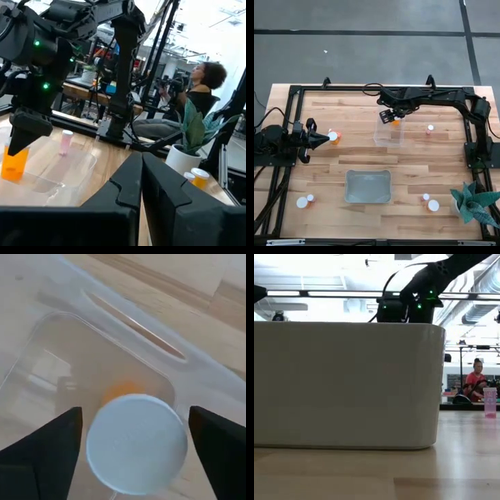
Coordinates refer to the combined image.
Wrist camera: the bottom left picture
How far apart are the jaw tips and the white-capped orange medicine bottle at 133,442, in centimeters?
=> About 1.6 cm.
